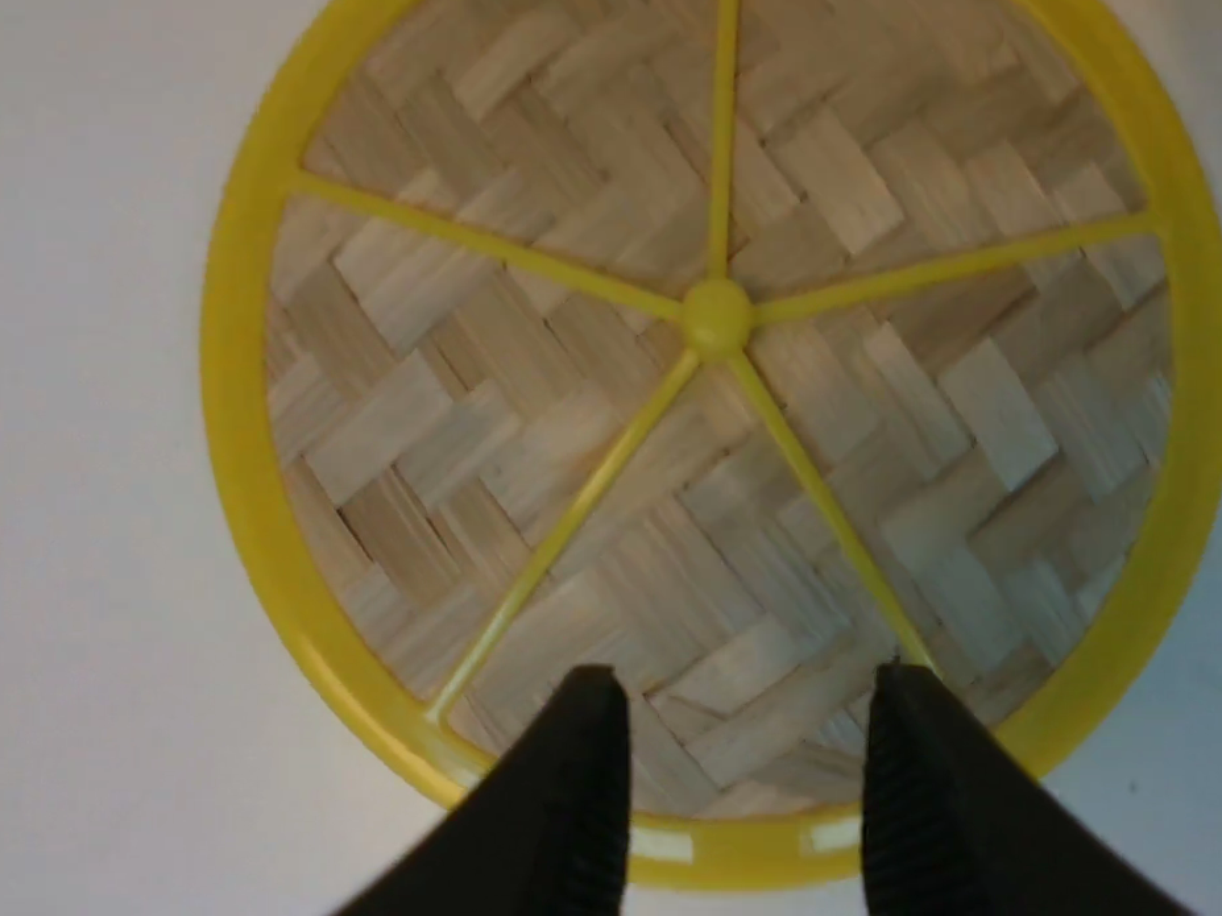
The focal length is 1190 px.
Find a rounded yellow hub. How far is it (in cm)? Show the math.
Position in the image: (717, 314)
Edges: (718, 280), (718, 360)
Size in pixels = 360 − 280 = 80 px
Actual size ≈ 1.6 cm
Depth = focal length × actual size ÷ size in pixels = 1190 × 1.6 ÷ 80 = 23.8 cm
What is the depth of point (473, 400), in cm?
24.7
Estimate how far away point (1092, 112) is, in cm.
26.2
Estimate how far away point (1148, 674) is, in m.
0.268
